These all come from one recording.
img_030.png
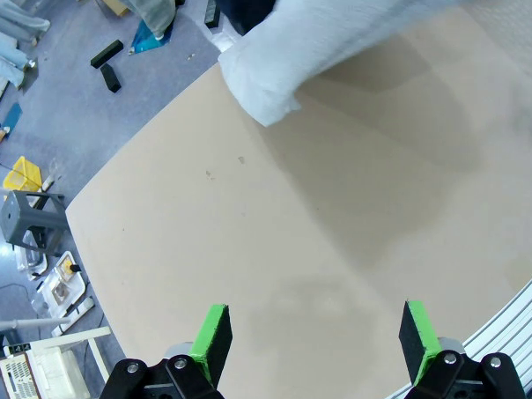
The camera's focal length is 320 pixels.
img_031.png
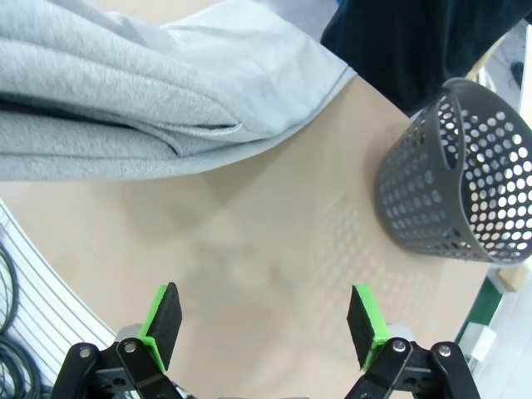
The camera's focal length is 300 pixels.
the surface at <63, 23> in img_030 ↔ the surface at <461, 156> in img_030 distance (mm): 3298
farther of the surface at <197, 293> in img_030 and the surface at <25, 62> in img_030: surface at <25, 62> in img_030
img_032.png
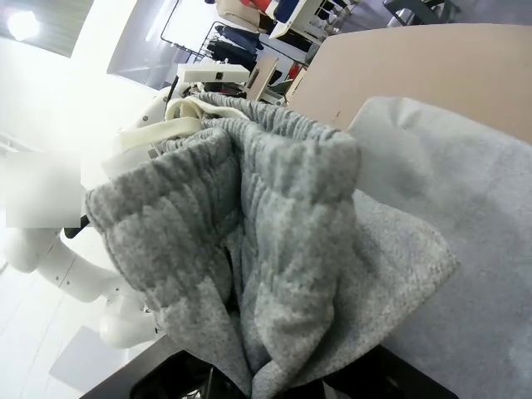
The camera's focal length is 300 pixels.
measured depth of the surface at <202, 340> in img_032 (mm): 81
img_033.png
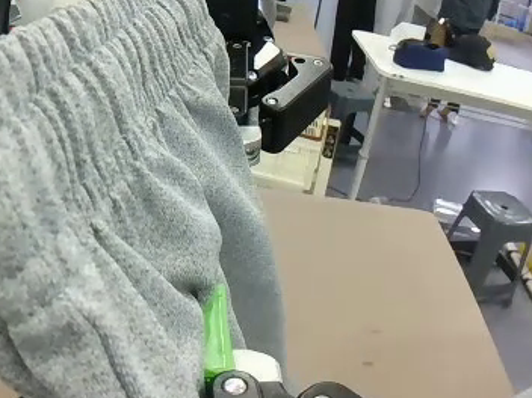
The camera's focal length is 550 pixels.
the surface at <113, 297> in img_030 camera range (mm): 516
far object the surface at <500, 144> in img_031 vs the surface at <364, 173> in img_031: surface at <364, 173> in img_031
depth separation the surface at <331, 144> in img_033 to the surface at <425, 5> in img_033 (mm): 1759
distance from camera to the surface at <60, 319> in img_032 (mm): 2447
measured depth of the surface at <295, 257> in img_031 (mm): 417
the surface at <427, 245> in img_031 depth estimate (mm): 354
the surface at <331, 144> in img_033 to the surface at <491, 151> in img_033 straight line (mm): 2115
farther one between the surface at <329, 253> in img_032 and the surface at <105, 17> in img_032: surface at <105, 17> in img_032
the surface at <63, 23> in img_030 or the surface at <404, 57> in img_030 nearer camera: surface at <404, 57> in img_030
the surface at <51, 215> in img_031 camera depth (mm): 371
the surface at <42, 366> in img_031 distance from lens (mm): 442
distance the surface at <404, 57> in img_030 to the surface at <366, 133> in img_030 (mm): 147
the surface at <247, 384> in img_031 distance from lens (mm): 373
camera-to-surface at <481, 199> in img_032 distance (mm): 165
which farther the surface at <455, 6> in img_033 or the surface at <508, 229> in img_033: surface at <455, 6> in img_033
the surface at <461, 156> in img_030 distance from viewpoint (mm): 380
